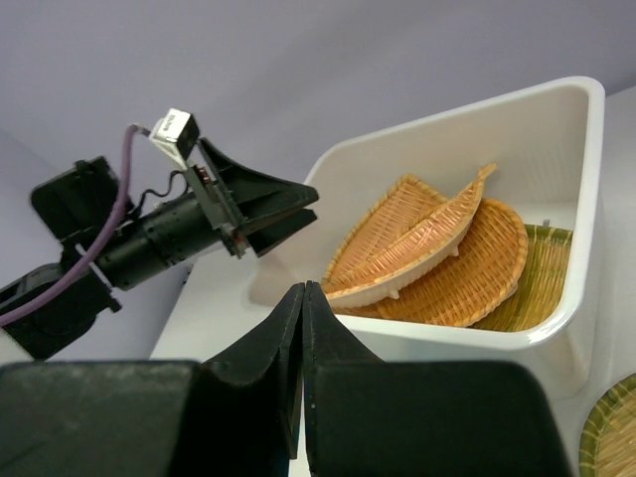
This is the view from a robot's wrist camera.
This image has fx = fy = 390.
Tell me how far into the scene the spot at pixel (340,40) sits, measured from the camera. (Unit: mm) Tell me briefly. -> 563 mm from the camera.
Compared to the bin near (477,348), how much farther from the lens is the spot at pixel (70,302) in mm? Answer in a sentence. -> It's 59 mm farther away.
How far is the spot at pixel (184,220) from me, looking through this camera in mm? Answer in a sentence. -> It's roughly 356 mm from the lens.
What is the distance between the camera and the spot at pixel (180,323) in mm? Tell me briefly. -> 859 mm from the camera.
is the spot at pixel (562,133) more distant from the lens than the spot at pixel (620,172)
Yes or no? -> no
what depth is the spot at pixel (534,261) at
(Unit: mm) Answer in a sentence. -> It's about 385 mm away.
Distance between the spot at pixel (70,302) and the bin near (477,348) please
(Unit: mm) Tell me briefly. -> Roughly 313 mm.
